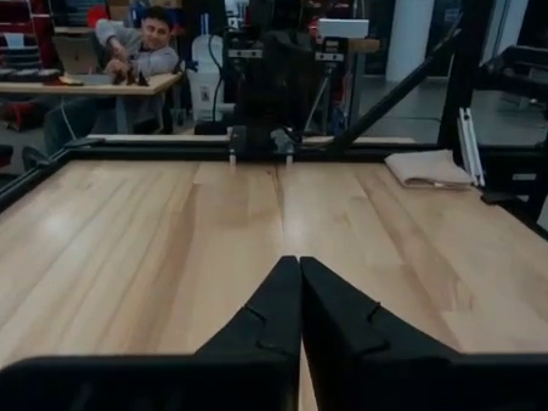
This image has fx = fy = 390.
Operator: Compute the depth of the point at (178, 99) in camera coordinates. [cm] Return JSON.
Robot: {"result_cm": 332.1}
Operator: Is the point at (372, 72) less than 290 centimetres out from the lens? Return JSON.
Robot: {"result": false}
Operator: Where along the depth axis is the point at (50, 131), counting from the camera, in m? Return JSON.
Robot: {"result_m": 2.521}
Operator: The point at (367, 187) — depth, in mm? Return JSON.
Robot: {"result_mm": 645}
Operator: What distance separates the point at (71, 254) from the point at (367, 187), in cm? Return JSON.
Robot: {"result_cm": 44.3}
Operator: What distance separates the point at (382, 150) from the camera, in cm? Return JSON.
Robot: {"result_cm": 78.1}
